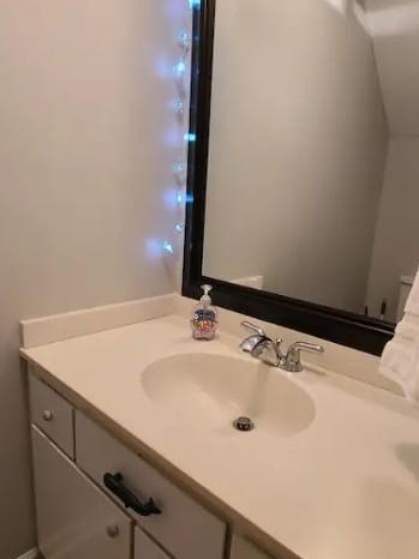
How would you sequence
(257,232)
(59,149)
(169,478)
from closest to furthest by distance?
(169,478) < (59,149) < (257,232)

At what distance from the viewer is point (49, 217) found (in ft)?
3.38

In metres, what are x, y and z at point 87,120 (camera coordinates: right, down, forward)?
(-0.33, -0.43, 1.05)

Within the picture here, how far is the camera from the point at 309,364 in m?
1.05

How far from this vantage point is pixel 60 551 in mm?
1036

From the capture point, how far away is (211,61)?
1209 mm

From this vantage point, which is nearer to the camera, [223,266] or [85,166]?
[85,166]

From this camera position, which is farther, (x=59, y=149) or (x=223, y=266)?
(x=223, y=266)

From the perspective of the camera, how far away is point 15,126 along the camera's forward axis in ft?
3.05

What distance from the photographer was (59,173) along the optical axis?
103 cm

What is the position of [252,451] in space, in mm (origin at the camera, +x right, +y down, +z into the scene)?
(76, 308, 676)

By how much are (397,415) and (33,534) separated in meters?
1.16

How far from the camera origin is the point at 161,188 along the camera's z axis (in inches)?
49.9

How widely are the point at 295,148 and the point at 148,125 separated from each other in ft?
1.47

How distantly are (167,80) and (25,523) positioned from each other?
4.74 feet

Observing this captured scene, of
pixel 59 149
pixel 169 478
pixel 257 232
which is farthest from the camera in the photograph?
pixel 257 232

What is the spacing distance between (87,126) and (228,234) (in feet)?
1.73

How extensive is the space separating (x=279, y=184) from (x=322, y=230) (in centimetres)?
20

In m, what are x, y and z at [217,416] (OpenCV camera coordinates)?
(0.02, 0.37, 1.03)

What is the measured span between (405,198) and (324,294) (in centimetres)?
30

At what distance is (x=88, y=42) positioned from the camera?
1017 mm

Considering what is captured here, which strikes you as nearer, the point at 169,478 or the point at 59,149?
the point at 169,478

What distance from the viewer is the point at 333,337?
1.01 m
